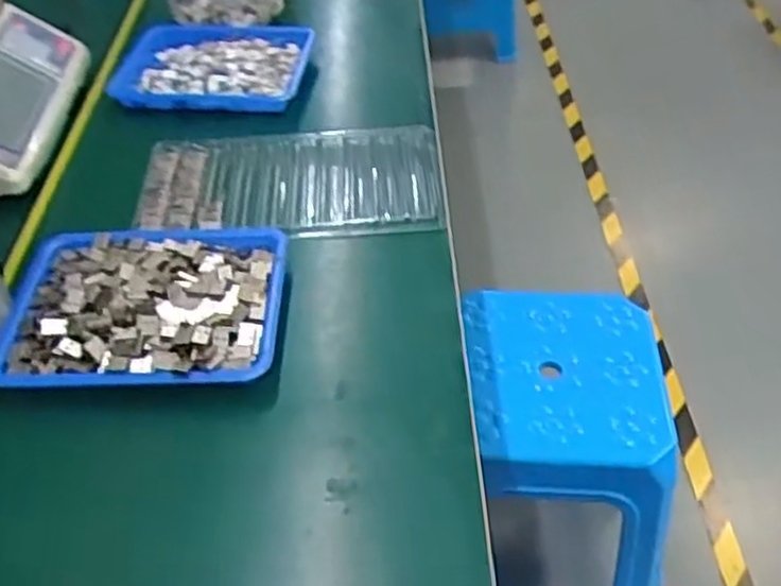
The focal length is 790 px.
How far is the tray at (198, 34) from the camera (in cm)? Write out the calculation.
Endpoints: (119, 66), (305, 69)
Real size ≈ 22.3 cm
Apparent size = sqrt((305 - 119)^2 + (69 - 66)^2) = 186 px
Distance from the camera = focal length * real size / apparent size = 790 * 22.3 / 186 = 94.7 cm
